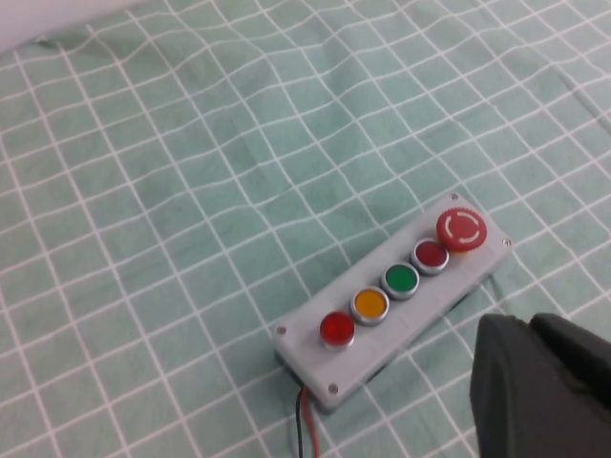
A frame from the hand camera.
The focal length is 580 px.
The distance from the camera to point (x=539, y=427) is 7.7 centimeters.
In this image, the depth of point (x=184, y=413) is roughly 46.7 centimeters.
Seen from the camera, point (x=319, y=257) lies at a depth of 52.7 centimeters.
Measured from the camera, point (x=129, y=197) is 55.9 centimeters away.
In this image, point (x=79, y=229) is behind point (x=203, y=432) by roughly 8.2 centimeters.
